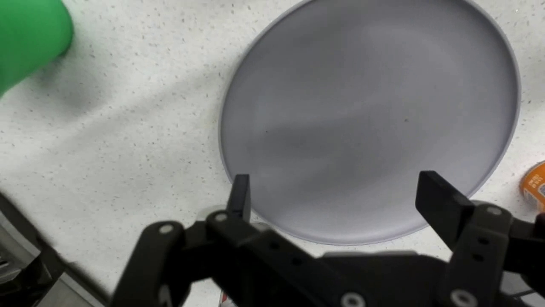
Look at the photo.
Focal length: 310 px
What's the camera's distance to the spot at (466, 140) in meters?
0.294 m.

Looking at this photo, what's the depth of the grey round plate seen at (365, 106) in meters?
0.280 m.

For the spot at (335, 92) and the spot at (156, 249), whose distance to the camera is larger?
The spot at (335, 92).

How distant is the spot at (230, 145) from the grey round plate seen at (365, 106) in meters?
0.129 m.

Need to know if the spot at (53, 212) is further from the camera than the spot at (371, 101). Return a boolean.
True

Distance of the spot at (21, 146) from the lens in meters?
0.307 m.

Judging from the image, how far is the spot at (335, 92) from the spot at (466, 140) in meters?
0.136 m.

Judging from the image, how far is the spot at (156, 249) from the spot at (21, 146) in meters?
0.302 m.

